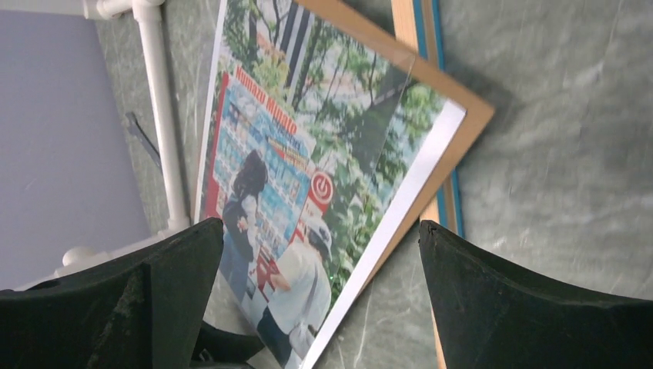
distance from camera to pixel (x=467, y=96)? Tell me briefly. Estimated at 18.0 centimeters.
How much is the distance from pixel (x=338, y=71) to pixel (x=467, y=96)? Tell me briefly. 10.2 centimeters or so.
How far off is pixel (x=80, y=129) from whoever took this picture? Tell me briefly. Its depth is about 68.4 centimeters.
Could you estimate how far pixel (x=57, y=27) is from the camera? Tell me briefly. Roughly 66.2 centimeters.
Given pixel (x=299, y=291) and pixel (x=51, y=158), return the one farther from the camera. Tell me briefly. That's pixel (x=51, y=158).
Any idea how far pixel (x=51, y=158) is from pixel (x=109, y=74)? Tell me briefly. About 20.4 centimeters apart.
Farther one, pixel (x=109, y=74) or pixel (x=338, y=71)? Tell me briefly. My answer is pixel (x=109, y=74).
